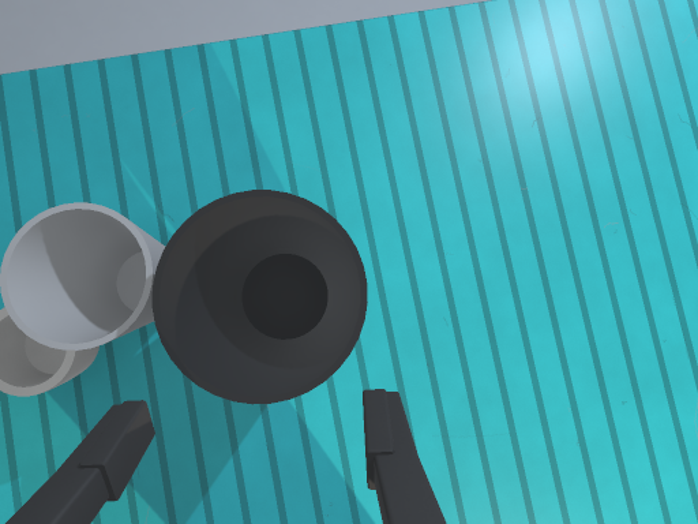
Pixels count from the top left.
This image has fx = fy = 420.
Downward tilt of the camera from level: 84°
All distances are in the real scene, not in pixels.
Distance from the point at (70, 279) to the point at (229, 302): 8.5 centimeters
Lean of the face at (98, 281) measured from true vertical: 7°
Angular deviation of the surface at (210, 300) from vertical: 7°
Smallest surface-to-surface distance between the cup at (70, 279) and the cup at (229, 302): 1.2 centimeters
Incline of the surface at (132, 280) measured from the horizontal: 0°
